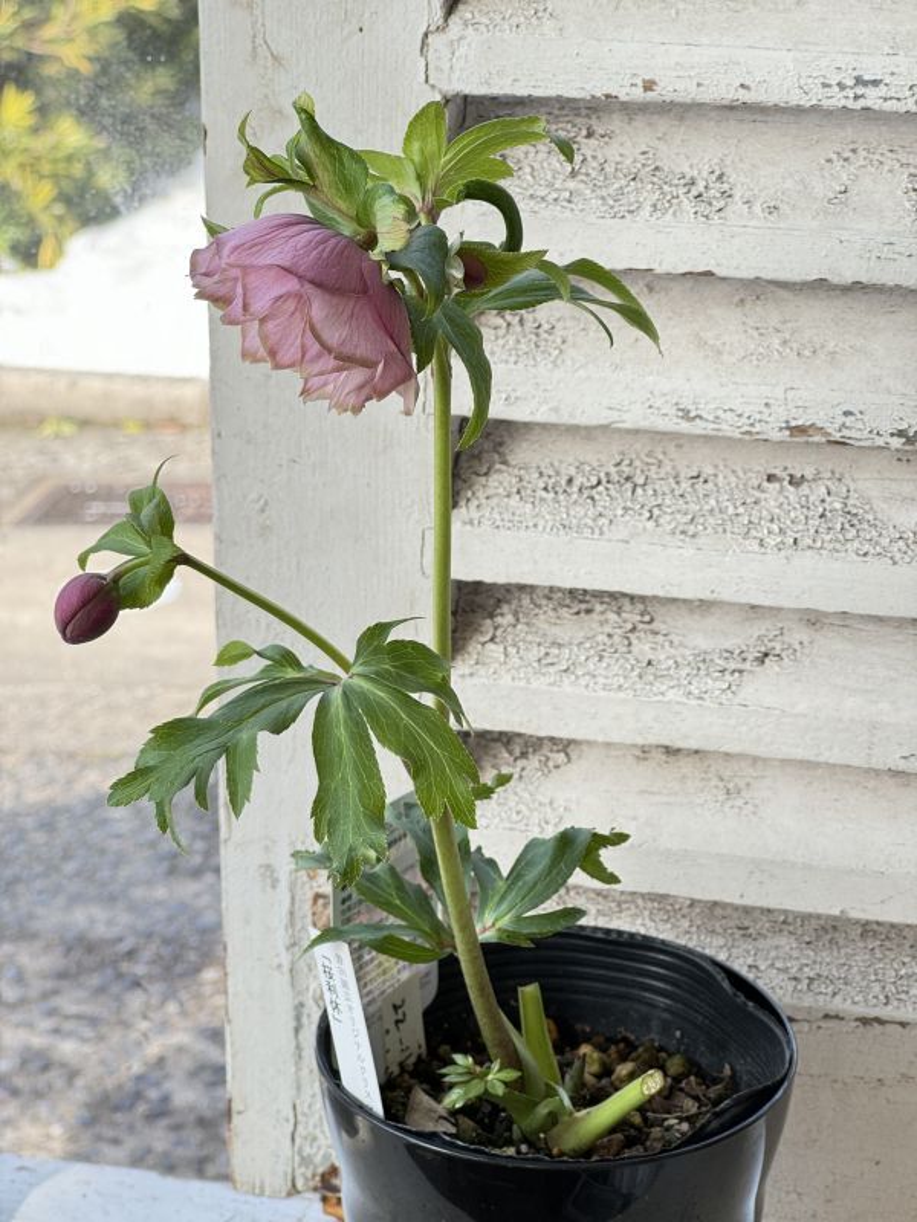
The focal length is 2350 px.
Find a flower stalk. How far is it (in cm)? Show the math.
Location: (443, 822)
Opposite edges: (437, 345), (499, 1060)
Span in pixels = sqrt((499 - 437)^2 + (1060 - 345)^2) = 718 px
Real span: about 19.7 cm
Depth = focal length * real span / span in pixels = 2350 * 19.7 / 718 = 64.5 cm
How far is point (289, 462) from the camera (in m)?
0.730
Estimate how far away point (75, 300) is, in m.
0.836
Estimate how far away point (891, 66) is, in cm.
66.6
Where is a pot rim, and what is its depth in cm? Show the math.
Location: (544, 1160)
Opposite edges: (352, 1109), (797, 1045)
Span in pixels = sqrt((797 - 352)^2 + (1109 - 1045)^2) = 450 px
Real span: about 12.0 cm
Depth = focal length * real span / span in pixels = 2350 * 12.0 / 450 = 62.7 cm
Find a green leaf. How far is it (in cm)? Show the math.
Location: (216, 741)
Opposite edges: (113, 805), (326, 672)
Span in pixels = sqrt((326 - 113)^2 + (805 - 672)^2) = 251 px
Real span: about 6.5 cm
Depth = focal length * real span / span in pixels = 2350 * 6.5 / 251 = 60.9 cm
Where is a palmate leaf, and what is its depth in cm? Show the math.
Location: (332, 743)
Opposite edges: (139, 752), (457, 737)
Span in pixels = sqrt((457 - 139)^2 + (752 - 737)^2) = 318 px
Real span: about 8.1 cm
Depth = focal length * real span / span in pixels = 2350 * 8.1 / 318 = 59.9 cm
